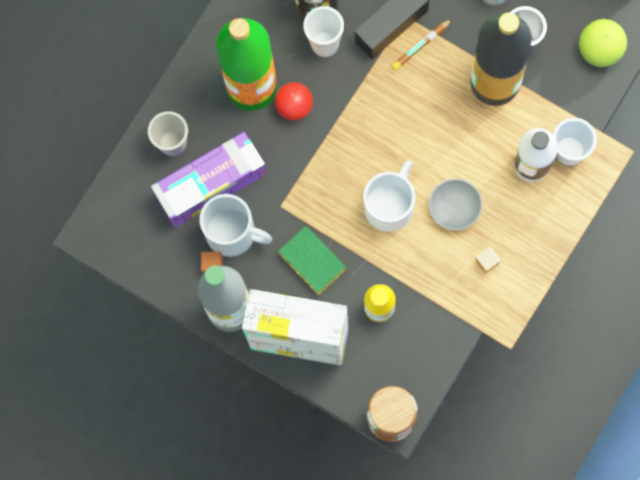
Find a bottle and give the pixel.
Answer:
[223, 297]

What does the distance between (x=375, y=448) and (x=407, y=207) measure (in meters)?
0.873

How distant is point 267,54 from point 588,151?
0.578m

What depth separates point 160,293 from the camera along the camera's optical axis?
2977 millimetres

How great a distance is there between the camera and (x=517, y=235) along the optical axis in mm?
2978

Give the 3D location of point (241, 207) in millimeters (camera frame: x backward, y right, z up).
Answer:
(-2955, -134, 56)

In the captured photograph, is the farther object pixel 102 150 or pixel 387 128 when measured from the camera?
pixel 102 150

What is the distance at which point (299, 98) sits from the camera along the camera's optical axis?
298.5cm

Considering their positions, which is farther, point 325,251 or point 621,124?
point 621,124

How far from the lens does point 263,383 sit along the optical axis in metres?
3.741

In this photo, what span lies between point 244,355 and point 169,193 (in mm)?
304

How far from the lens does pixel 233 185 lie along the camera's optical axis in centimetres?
296.5

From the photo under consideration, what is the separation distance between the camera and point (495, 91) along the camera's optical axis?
294.7 centimetres

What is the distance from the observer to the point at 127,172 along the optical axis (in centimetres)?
302.6

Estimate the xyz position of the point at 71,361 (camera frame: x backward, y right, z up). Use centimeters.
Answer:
(-376.4, -54.1, -26.5)

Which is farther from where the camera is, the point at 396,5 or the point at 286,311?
the point at 396,5

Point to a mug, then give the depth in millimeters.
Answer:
[389,200], 2994 millimeters

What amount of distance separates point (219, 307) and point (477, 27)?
2.363 feet

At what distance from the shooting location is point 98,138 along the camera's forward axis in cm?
387.2
